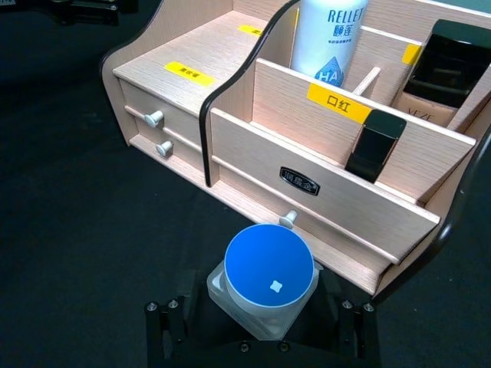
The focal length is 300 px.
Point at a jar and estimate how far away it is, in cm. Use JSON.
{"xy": [269, 274], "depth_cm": 17.5}
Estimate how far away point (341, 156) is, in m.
0.242
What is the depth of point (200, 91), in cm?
24.2
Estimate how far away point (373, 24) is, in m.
0.269
